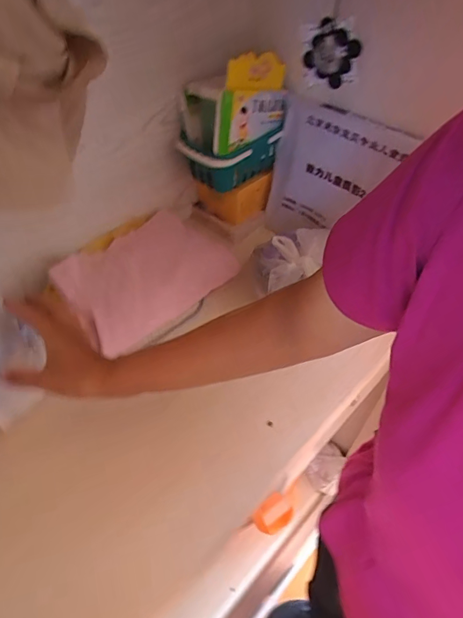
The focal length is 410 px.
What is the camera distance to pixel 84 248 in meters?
0.692

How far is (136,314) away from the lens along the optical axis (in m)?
0.662

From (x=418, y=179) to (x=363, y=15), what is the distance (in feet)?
1.182

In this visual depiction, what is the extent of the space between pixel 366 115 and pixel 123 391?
1.680ft

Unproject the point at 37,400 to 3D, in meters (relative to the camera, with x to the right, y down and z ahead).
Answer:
(-0.255, 0.121, 0.535)

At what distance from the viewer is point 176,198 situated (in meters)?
0.799

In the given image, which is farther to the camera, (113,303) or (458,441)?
(113,303)

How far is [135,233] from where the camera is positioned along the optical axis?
0.748 metres

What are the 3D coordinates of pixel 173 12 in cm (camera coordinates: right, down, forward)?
(-7.5, -38.4, 52.7)

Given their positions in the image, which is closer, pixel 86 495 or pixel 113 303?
pixel 86 495

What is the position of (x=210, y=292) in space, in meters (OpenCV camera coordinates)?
(-0.037, -0.029, 0.715)

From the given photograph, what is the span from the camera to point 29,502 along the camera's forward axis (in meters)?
0.531

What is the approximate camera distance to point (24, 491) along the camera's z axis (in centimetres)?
53.1

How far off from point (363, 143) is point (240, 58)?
228 mm

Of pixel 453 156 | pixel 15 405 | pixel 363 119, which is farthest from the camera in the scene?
pixel 363 119

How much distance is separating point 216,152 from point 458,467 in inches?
22.45

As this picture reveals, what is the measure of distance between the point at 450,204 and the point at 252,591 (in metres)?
1.172

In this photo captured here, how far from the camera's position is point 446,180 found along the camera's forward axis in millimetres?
230

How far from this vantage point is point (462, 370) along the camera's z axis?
0.230 meters

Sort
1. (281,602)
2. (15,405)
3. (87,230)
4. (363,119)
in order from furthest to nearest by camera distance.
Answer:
(281,602), (87,230), (363,119), (15,405)

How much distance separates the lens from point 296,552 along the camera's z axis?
3.715 ft

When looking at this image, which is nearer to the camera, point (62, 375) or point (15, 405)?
point (62, 375)

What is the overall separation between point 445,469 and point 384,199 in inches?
6.98
